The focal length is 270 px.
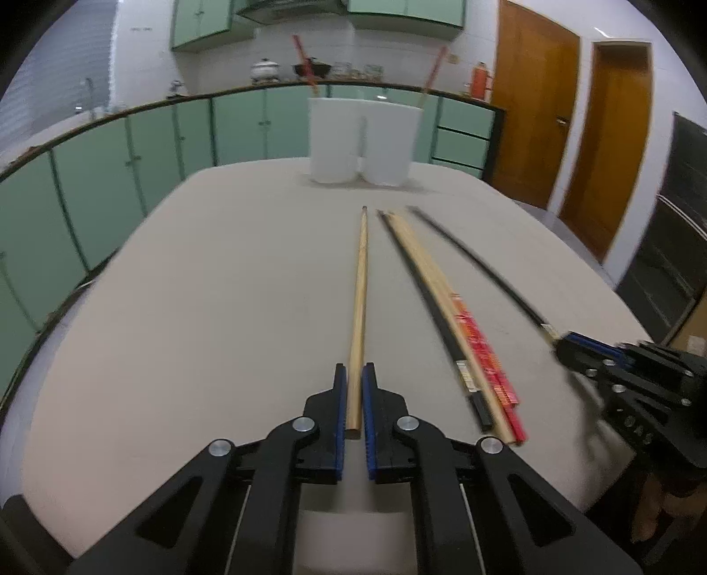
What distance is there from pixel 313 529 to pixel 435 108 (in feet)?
6.265

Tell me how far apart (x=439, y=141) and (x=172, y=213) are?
1743 millimetres

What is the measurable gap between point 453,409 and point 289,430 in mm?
85

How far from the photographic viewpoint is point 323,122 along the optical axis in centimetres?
28.6

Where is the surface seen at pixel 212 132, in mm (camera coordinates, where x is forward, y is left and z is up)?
(1586, 1083, 1301)

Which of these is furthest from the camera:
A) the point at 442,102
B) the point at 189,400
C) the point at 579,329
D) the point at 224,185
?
the point at 442,102

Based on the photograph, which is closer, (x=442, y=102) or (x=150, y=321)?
(x=150, y=321)

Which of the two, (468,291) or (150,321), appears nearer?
(150,321)

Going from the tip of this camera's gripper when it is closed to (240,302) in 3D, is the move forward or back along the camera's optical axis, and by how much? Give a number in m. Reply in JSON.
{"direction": "forward", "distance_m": 0.034}

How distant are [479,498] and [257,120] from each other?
6.940 ft

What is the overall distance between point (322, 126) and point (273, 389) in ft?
1.019

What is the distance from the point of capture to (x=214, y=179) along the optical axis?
359 millimetres

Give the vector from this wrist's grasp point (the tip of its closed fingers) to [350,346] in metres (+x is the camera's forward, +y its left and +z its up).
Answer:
(0.016, 0.001, 0.010)

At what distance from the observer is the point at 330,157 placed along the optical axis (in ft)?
1.049

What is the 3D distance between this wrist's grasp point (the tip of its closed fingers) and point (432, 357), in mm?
47

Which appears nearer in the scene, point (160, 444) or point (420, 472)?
point (420, 472)

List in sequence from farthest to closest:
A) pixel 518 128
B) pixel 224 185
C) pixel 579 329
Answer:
pixel 518 128 > pixel 224 185 > pixel 579 329

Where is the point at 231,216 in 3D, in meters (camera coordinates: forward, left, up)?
(0.257, 0.129, 0.089)

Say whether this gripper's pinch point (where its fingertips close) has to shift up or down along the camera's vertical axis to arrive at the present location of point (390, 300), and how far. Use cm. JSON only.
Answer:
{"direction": "up", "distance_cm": 3.5}

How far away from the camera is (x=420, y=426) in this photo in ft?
0.243

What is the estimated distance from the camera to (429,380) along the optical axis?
133mm

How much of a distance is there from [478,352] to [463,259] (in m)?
0.107

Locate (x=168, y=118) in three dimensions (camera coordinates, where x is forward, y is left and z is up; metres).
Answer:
(1.092, 1.138, 1.127)

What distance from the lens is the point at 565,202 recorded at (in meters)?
1.871

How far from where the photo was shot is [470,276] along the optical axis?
20.6 centimetres

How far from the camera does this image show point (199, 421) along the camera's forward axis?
104mm

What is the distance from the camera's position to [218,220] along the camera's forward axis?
0.250m
